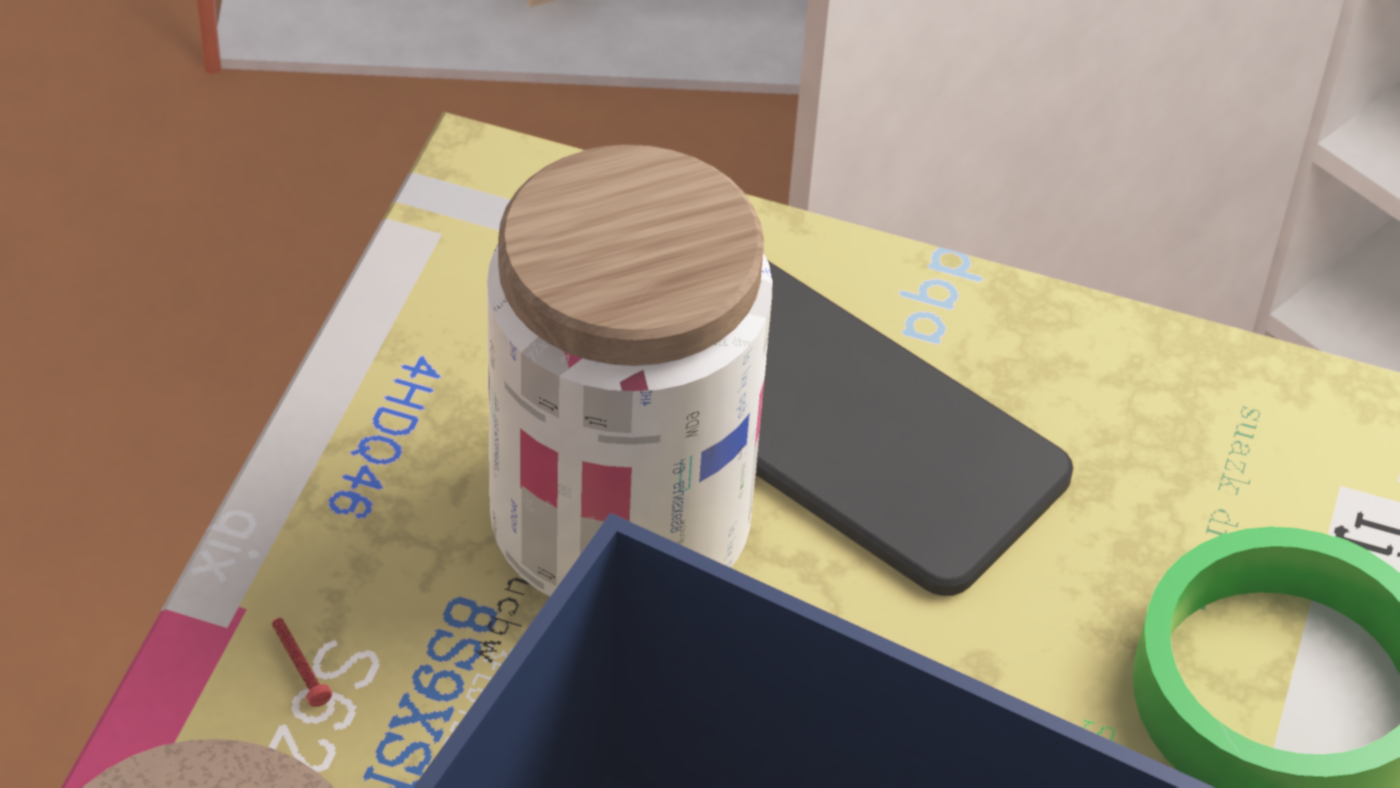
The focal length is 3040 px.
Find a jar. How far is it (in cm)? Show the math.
Pixel: (624, 357)
Opposite edges: (488, 370), (764, 370)
Span in pixels = 764 - 488 = 276 px
True span ≈ 7.9 cm
Depth = focal length · true span / span in pixels = 3040 · 7.9 / 276 = 87.0 cm
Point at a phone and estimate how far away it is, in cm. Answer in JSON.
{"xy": [895, 446], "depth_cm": 97.0}
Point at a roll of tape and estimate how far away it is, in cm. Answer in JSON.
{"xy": [1263, 570], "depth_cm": 94.0}
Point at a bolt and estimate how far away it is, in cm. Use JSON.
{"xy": [302, 666], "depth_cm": 90.8}
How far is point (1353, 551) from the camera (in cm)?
93.0
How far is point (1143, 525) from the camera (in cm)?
96.4
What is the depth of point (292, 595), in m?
0.93
